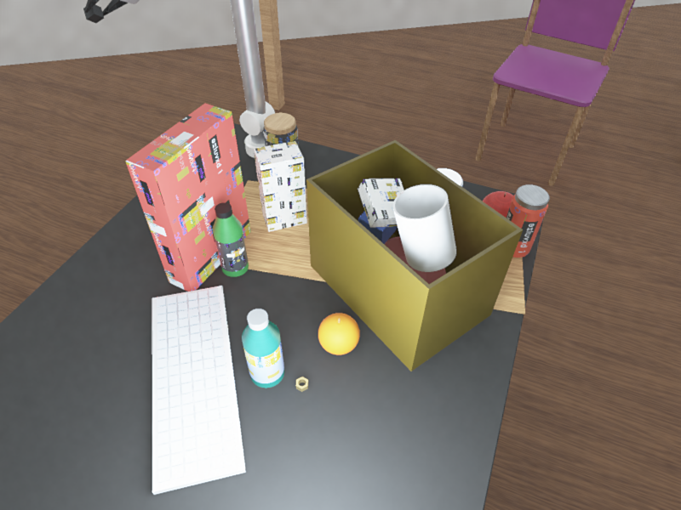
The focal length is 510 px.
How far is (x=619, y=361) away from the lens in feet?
6.021

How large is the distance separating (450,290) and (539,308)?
4.563 ft

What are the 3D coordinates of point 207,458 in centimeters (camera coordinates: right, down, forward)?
(-19.6, 30.0, 75.1)

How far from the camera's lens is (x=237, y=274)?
3.304 feet

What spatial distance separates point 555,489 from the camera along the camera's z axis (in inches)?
60.25

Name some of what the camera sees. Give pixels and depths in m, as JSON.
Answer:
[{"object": "box", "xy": [281, 184], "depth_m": 1.018}, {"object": "bottle", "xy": [230, 241], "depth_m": 0.939}, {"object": "jar", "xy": [528, 215], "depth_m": 0.962}, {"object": "keyboard", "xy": [193, 392], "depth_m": 0.824}]

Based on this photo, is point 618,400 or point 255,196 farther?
point 618,400

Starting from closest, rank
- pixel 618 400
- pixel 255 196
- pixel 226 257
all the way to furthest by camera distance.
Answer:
pixel 226 257 < pixel 255 196 < pixel 618 400

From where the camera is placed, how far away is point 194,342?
0.888 meters

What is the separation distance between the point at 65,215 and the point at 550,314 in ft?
6.997

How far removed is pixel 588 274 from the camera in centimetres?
212.2

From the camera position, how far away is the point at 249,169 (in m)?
1.249

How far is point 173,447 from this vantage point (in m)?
0.759

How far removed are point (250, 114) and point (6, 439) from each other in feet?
2.606

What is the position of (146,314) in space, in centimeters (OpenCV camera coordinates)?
(-35.8, 11.1, 94.6)

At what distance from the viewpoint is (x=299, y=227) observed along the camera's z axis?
110.7 cm

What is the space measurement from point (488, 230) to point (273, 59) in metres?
2.228

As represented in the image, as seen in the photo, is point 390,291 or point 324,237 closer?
point 390,291
